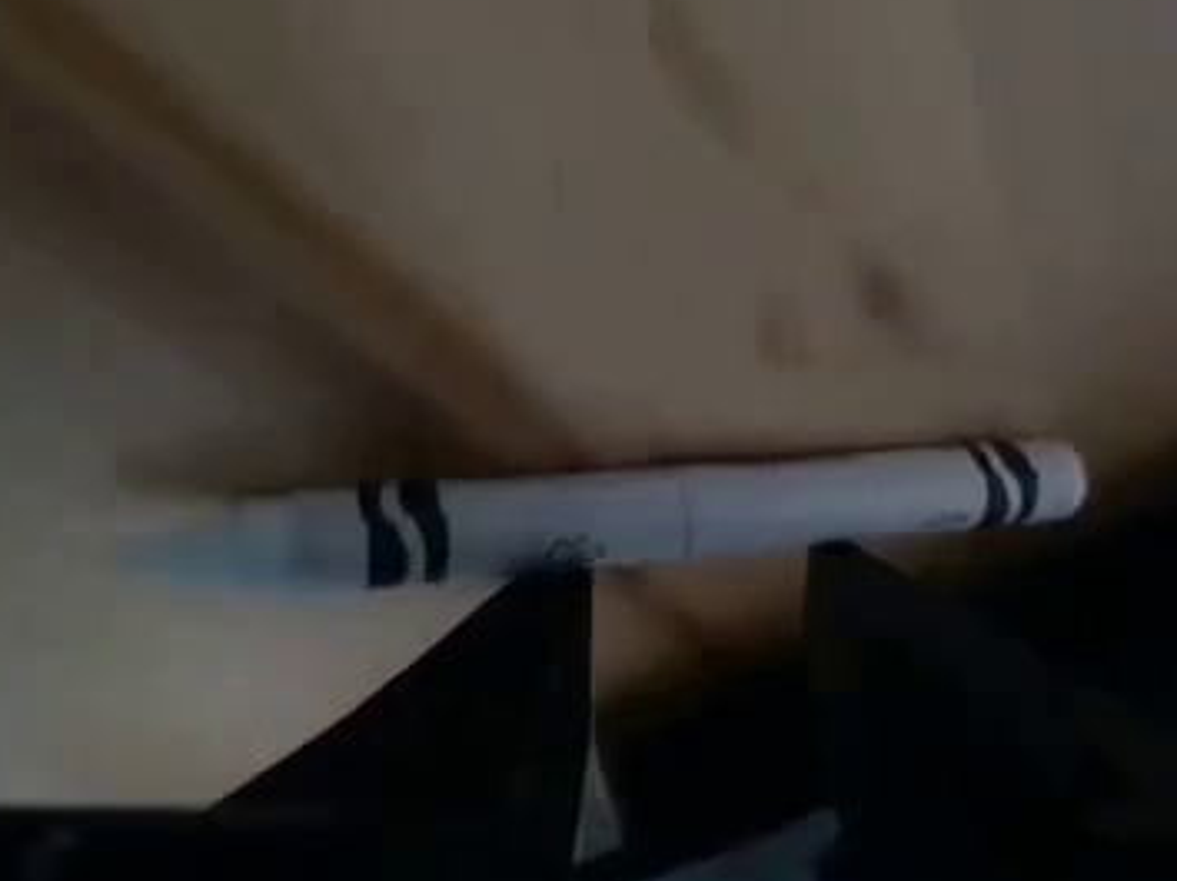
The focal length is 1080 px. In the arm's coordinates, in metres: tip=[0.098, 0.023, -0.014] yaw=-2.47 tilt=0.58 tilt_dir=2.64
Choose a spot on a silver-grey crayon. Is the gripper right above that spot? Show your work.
Silver-grey crayon: at (663, 510)
Spot straight below the gripper: (706, 560)
Offset right in the image: about -0.006 m
Offset up in the image: about 0.015 m
Image right, in the arm's axes = (cos(yaw), sin(yaw)) = (cos(-2.47), sin(-2.47)) = (-0.783, -0.622)
Image up, in the arm's axes = (-sin(yaw), cos(yaw)) = (0.622, -0.783)
Move = offset right * image right + offset up * image up = -0.006 * (-0.783, -0.622) + 0.015 * (0.622, -0.783) = (0.014, -0.008) m
Goal = tip + move = (0.098, 0.023) + (0.014, -0.008) = (0.112, 0.015) m
Distance to move = sqrt(0.014^2 + (-0.008)^2) = 0.016 m
Lined up (within 0.02 m)? 0.016 < 0.02, so yes
